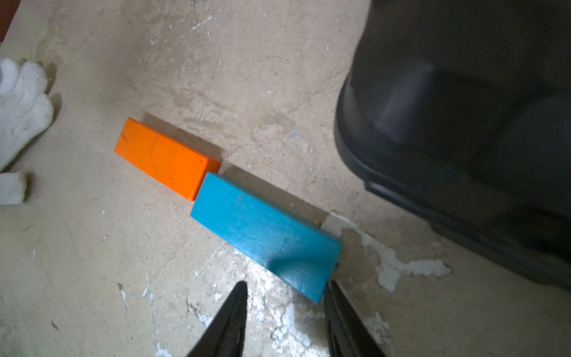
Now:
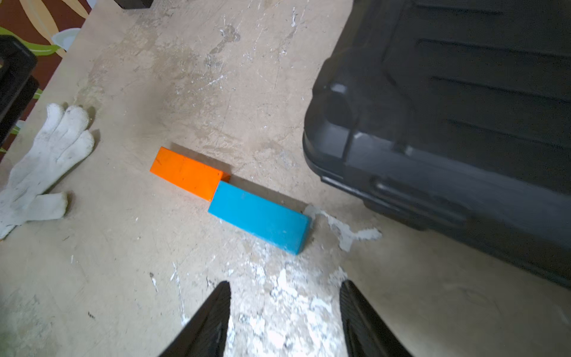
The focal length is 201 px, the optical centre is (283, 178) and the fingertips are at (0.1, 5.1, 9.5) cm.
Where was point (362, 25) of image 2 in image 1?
out of view
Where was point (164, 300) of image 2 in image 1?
[135, 321]
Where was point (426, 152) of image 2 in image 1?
out of view
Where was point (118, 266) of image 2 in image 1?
[83, 269]
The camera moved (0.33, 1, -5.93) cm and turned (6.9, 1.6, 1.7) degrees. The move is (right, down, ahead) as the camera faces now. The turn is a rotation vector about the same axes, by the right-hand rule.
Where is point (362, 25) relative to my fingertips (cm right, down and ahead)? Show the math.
In image 1: out of view, so can't triangulate
Depth ≈ 10.7 cm
Right of the camera ≈ 4.2 cm
Down from the camera ≈ -7.6 cm
Offset = (right, down, depth) - fingertips = (4.2, -7.6, 10.7) - (0.1, 5.1, 9.5) = (4.1, -12.7, 1.2) cm
Between the fingers? no
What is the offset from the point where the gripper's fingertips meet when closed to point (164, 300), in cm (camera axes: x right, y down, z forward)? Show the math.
In image 1: (135, 321)
Lens distortion: small
Without the rotation = (135, 321) rotated by (-6.9, -1.6, -1.7) degrees = (115, 370)
Shift in y = 370 - 300 = 70 px
Pixels from centre = 370 - 178 = 192 px
Depth = (focal length * move down - pixels from centre * move ahead) / shift = (201 * 1 - 192 * (-5.93)) / 70 = (201 - (-1138.56)) / 70 = 1339.56 / 70 = 19.1 cm
Right of the camera ≈ -11.4 cm
Down from the camera ≈ 10.9 cm
Offset = (right, down, depth) - fingertips = (-11.4, 10.9, 19.1) - (0.1, 5.1, 9.5) = (-11.5, 5.8, 9.6) cm
Between the fingers? no
